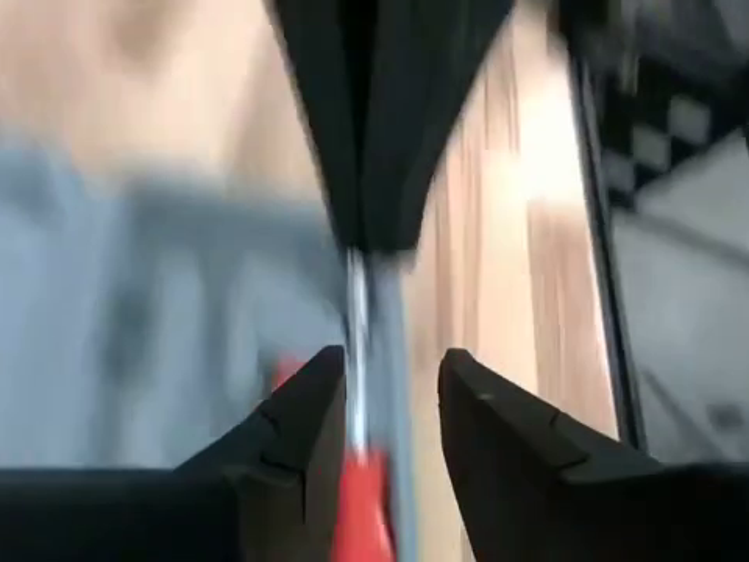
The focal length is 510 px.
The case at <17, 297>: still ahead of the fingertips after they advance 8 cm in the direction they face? no
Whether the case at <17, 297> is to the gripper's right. no
